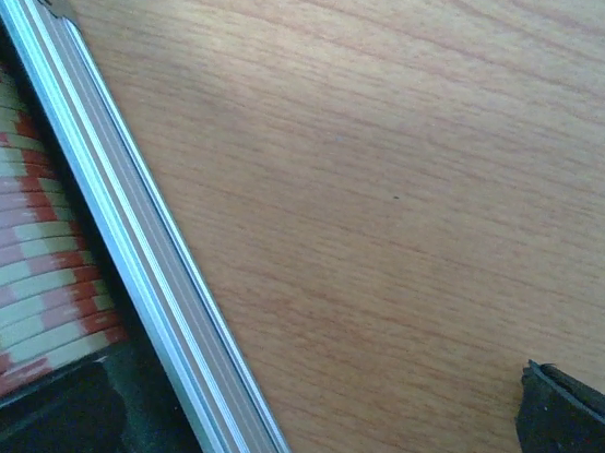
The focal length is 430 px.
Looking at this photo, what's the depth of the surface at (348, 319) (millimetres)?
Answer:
It's 103 mm away.
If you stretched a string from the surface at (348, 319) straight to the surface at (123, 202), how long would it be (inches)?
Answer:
Close to 2 in.
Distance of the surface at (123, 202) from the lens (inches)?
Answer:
3 in or so.
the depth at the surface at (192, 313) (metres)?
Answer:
Depth: 0.09 m.
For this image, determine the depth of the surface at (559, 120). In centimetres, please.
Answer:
The surface at (559, 120) sits about 10 cm away.
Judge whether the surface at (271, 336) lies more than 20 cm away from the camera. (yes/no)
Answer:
No.
